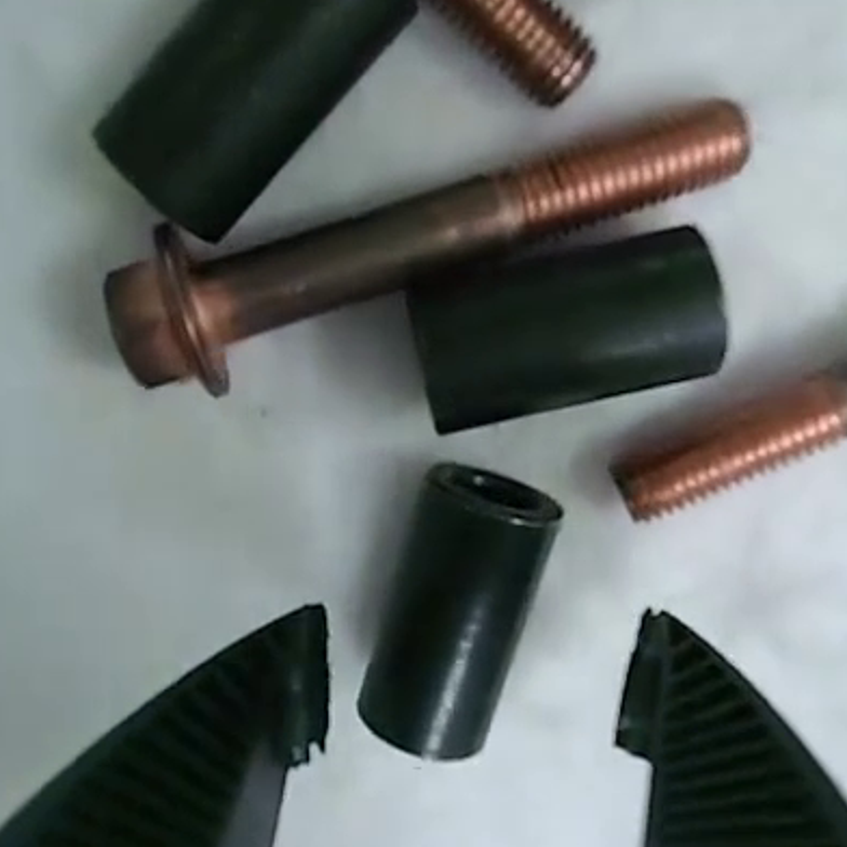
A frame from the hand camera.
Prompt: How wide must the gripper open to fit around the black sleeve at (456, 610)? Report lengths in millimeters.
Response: roughly 18 mm

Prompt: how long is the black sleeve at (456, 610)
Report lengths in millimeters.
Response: roughly 39 mm

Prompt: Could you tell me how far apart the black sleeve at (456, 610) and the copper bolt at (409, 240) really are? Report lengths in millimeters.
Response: roughly 47 mm

